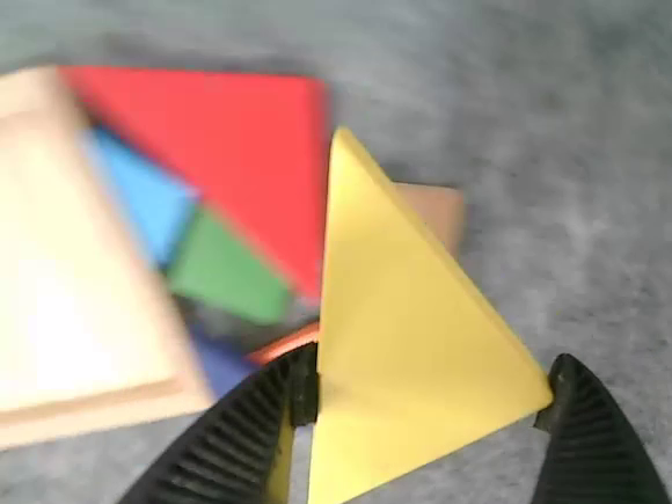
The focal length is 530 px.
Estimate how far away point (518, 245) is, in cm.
17.7
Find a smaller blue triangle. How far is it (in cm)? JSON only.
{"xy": [158, 202], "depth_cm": 16.5}
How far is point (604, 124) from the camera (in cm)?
16.0
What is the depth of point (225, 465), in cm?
8.6
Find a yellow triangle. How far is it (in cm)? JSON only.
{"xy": [425, 371], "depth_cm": 11.2}
